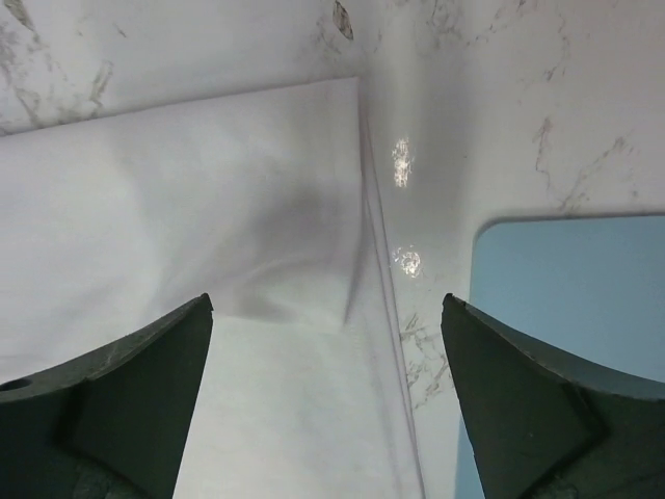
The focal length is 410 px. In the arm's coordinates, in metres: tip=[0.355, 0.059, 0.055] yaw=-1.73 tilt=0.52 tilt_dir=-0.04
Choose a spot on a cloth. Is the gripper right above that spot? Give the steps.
Cloth: pixel (230, 198)
Spot straight below the gripper: (332, 261)
Gap right in the picture: about -0.045 m
Gap up in the picture: about 0.030 m
Picture right, in the arm's axes = (cos(yaw), sin(yaw)) = (cos(-1.73), sin(-1.73)) = (-0.159, -0.987)
Picture up, in the arm's axes = (-sin(yaw), cos(yaw)) = (0.987, -0.159)
Move = gap right * picture right + gap up * picture up = -0.045 * (-0.159, -0.987) + 0.030 * (0.987, -0.159) = (0.037, 0.040) m
Target = tip + move = (0.355, 0.059) + (0.037, 0.040) = (0.392, 0.099) m
Length of the move = sqrt(0.037^2 + 0.040^2) = 0.054 m
Lined up (within 0.02 m)? 0.054 >= 0.02, so no
